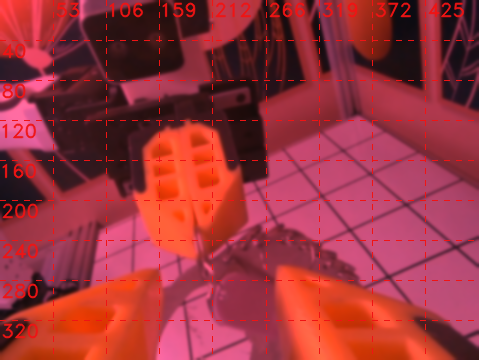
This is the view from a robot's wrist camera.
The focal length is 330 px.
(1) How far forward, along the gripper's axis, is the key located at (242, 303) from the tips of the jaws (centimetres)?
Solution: Approx. 3.2cm.
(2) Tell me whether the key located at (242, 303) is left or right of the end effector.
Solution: Right.
